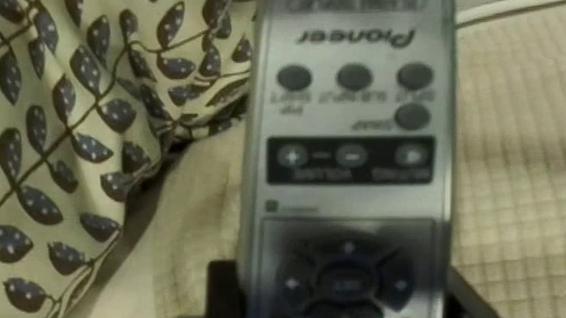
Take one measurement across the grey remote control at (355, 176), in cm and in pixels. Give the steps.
Actual size ≈ 4.5 cm
Edge pixels: (243, 171), (450, 181)
Apparent size = √((450 − 243)² + (181 − 171)²) = 207 px
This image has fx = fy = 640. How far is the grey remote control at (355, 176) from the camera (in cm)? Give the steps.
Distance = focal length × actual size ÷ apparent size = 640 × 4.5 ÷ 207 = 13.9 cm
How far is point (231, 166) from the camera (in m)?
0.280
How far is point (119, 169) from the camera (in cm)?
25.8
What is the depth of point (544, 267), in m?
0.213
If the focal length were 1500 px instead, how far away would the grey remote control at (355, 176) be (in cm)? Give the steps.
Distance = focal length × actual size ÷ apparent size = 1500 × 4.5 ÷ 207 = 32.6 cm
